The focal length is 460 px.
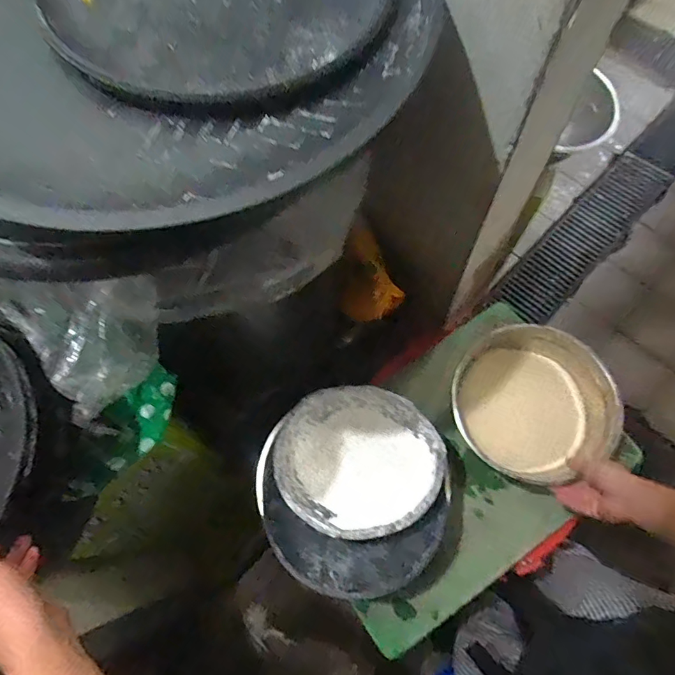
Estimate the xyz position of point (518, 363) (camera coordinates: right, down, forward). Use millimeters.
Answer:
(351, 51, 889)

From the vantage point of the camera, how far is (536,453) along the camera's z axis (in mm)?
846

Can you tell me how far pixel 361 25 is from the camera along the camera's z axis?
1.201 feet

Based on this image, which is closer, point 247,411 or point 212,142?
point 212,142

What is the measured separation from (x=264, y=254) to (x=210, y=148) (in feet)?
0.37

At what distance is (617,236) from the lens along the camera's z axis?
69.33 inches

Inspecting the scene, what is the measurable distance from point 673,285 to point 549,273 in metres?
0.42

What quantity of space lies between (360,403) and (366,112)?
57.8 cm

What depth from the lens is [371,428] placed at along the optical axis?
83.8 cm

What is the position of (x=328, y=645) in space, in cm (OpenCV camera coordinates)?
(-2.6, 87.6, 130.0)

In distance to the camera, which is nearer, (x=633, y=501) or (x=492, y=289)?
(x=633, y=501)

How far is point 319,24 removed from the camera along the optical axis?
1.222 ft

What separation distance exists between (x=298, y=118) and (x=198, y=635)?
4.591 ft

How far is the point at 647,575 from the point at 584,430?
17.75 inches

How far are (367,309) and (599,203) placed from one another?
1414 millimetres

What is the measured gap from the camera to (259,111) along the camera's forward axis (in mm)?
343

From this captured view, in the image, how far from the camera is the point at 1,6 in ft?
1.19

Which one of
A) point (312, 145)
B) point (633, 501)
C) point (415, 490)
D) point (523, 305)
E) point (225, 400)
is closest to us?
point (312, 145)

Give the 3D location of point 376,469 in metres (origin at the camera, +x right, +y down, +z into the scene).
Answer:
(0.066, 0.226, 0.780)

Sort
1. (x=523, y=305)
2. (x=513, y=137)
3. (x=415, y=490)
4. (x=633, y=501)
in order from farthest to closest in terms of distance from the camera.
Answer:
(x=523, y=305), (x=415, y=490), (x=633, y=501), (x=513, y=137)

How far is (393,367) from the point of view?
1080 mm

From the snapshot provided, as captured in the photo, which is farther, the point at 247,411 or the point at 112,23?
the point at 247,411

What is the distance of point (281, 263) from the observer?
44.1 cm
